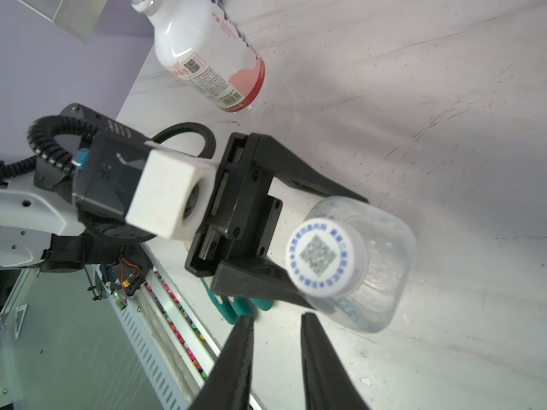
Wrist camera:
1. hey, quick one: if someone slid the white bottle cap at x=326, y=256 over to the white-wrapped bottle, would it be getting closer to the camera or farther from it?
farther
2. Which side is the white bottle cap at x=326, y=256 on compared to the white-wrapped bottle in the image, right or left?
right
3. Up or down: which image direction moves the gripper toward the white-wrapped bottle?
up
